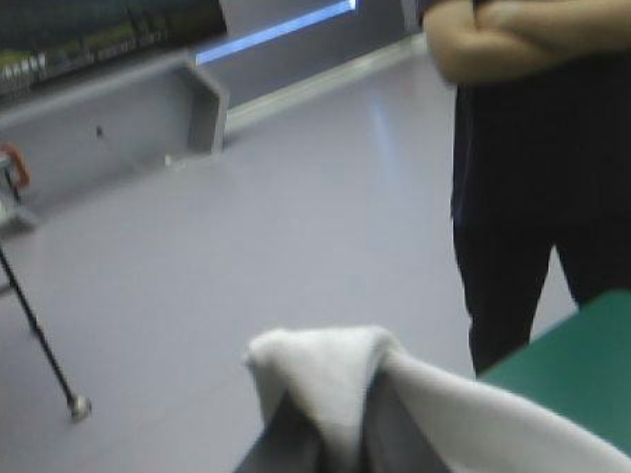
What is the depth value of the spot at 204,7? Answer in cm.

about 477.3 cm

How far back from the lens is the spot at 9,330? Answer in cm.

about 351.9 cm

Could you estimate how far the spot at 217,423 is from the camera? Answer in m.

about 2.386 m

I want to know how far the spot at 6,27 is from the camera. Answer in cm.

about 430.0 cm

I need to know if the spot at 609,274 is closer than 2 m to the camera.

yes

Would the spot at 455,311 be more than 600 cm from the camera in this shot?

no

